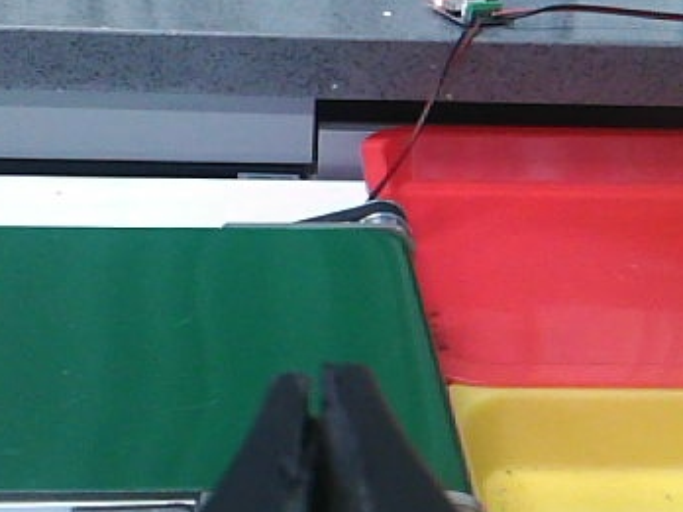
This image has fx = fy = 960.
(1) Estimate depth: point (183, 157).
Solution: 59.9 centimetres
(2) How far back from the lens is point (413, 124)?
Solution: 59.1 centimetres
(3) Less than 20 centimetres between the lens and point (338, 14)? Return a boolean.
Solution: false
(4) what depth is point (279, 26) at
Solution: 56.3 centimetres
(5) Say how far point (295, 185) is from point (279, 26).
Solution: 9.8 centimetres
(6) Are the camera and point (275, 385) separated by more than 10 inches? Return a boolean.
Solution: false
